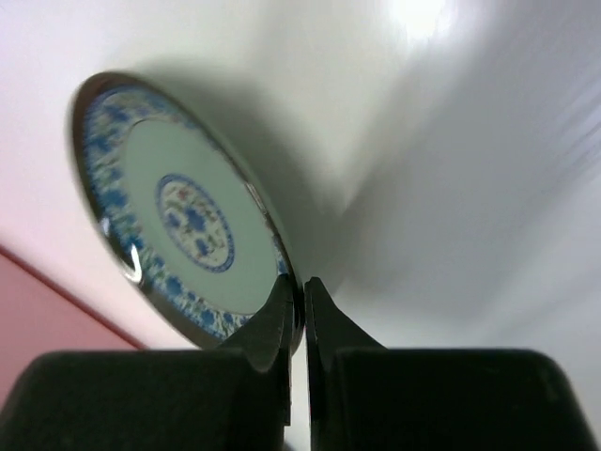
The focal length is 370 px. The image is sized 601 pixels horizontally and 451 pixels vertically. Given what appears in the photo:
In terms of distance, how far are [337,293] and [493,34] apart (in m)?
0.12

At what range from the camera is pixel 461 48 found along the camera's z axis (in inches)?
4.38

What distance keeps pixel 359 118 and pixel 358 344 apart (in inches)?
3.34

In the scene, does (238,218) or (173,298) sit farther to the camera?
(173,298)

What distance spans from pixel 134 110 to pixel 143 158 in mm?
25

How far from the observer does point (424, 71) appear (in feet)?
0.39

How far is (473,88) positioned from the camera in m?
0.12

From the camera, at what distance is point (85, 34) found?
160 millimetres

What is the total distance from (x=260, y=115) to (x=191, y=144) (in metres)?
0.03

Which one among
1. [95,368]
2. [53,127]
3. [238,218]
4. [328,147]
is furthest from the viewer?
[53,127]

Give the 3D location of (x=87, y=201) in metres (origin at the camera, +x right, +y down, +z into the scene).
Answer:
(-0.118, -0.015, 0.198)

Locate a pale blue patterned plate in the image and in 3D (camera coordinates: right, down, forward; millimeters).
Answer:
(179, 226), at (-67, -2, 194)

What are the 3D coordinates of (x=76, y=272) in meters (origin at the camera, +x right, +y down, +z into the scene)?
(-0.171, 0.031, 0.271)

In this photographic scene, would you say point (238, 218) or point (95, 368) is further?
point (238, 218)

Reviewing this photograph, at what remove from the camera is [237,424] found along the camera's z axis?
3.5cm

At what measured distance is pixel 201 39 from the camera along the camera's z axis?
14.2cm

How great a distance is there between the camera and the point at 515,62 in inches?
4.26

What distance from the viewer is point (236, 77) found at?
144 millimetres
